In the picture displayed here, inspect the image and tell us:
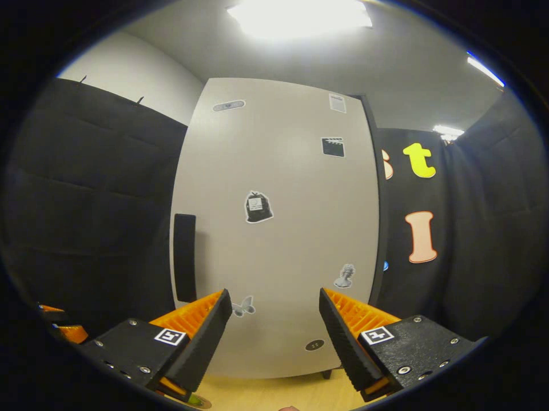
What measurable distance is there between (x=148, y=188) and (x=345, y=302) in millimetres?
1103

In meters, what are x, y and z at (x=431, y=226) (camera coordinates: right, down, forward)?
(0.395, 0.056, 0.333)

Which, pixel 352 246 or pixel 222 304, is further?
pixel 352 246

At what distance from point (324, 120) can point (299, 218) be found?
21.7 centimetres

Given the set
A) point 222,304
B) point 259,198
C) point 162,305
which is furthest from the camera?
point 162,305

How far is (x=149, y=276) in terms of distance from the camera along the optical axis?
2.304 ft

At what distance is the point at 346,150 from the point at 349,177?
0.06m

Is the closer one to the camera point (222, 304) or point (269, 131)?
point (222, 304)

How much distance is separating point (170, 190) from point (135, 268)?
566mm

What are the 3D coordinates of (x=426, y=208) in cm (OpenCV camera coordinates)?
(38.6, 0.6, 34.8)

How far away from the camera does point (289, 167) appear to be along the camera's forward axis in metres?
0.28

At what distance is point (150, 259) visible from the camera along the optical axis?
0.75 m

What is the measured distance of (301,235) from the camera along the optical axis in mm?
273

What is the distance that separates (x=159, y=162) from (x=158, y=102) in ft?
4.08

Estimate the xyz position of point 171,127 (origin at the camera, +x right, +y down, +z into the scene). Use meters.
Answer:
(-0.781, -0.677, 1.115)

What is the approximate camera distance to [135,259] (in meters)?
0.67

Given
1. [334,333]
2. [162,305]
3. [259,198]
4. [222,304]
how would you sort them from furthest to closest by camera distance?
[162,305] > [259,198] > [222,304] > [334,333]

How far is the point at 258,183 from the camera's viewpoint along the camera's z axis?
276 millimetres

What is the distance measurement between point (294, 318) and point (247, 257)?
14.8 cm

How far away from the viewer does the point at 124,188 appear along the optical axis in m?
0.72

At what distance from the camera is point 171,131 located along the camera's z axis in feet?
3.64

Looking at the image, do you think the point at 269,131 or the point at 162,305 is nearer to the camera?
the point at 269,131

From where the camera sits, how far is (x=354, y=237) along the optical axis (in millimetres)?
283
